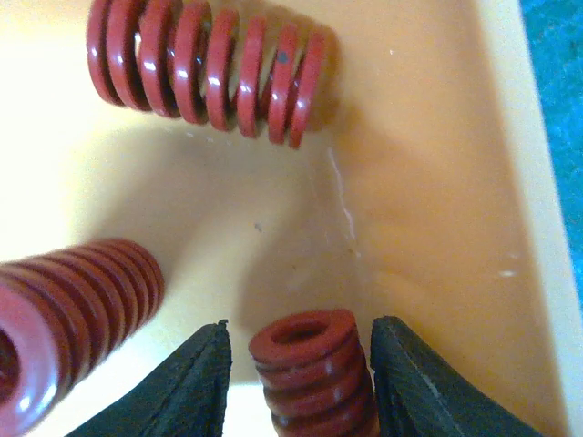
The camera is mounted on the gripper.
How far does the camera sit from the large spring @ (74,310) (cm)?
6.5 cm

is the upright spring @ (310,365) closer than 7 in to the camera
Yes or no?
Yes

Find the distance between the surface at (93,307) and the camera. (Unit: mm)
71 mm

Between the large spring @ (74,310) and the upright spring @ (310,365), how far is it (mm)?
49 mm

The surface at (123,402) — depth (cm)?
5.8 cm

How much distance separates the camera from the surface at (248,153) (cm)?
10.5 cm

